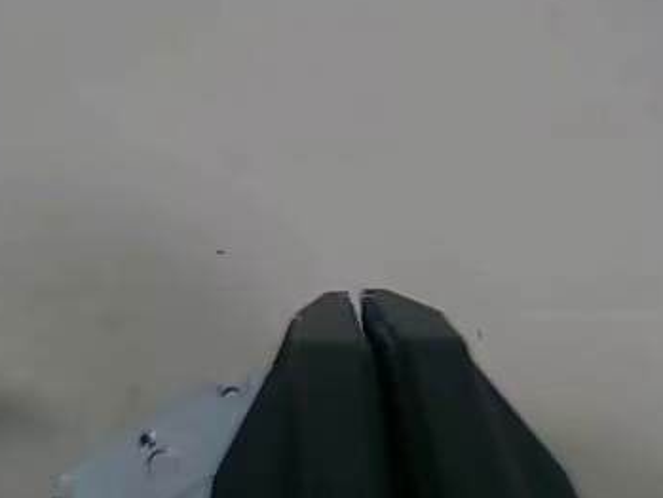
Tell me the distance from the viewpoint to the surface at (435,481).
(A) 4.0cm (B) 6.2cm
B
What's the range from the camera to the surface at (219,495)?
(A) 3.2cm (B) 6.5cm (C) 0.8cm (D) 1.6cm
B
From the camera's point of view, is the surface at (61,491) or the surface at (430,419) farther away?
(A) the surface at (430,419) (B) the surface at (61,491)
B
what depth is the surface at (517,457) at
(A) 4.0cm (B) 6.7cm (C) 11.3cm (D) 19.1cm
B
